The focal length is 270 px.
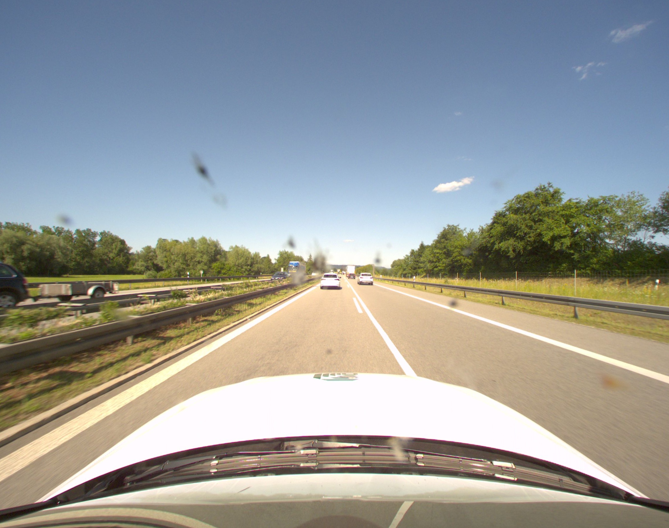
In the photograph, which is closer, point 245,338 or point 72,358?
point 72,358

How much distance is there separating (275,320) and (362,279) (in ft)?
81.7

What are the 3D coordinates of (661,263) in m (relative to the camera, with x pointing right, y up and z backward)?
(34.53, 0.06, -29.05)

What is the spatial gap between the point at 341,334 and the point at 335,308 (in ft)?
15.2

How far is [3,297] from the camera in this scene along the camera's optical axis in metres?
8.60

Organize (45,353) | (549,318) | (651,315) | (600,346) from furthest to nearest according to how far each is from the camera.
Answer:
(549,318) > (651,315) > (600,346) > (45,353)

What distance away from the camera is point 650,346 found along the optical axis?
559 cm

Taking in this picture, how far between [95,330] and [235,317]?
4470mm

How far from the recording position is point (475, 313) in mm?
10110

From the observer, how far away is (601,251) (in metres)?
37.4

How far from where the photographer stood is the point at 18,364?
2975 mm

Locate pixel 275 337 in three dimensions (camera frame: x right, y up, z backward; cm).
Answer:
(-137, -170, -624)

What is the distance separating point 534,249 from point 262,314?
49.6 meters

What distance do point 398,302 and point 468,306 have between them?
316cm

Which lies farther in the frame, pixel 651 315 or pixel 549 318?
pixel 549 318

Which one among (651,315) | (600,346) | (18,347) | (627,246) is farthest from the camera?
(627,246)

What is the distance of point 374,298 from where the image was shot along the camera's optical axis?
50.9ft

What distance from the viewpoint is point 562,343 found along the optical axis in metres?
5.78

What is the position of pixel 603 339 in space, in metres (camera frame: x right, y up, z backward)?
(6.10, -1.70, -6.20)

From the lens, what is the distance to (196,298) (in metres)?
8.52

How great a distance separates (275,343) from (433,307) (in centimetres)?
814

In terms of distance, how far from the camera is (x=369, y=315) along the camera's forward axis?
945cm

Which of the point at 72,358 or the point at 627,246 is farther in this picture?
the point at 627,246
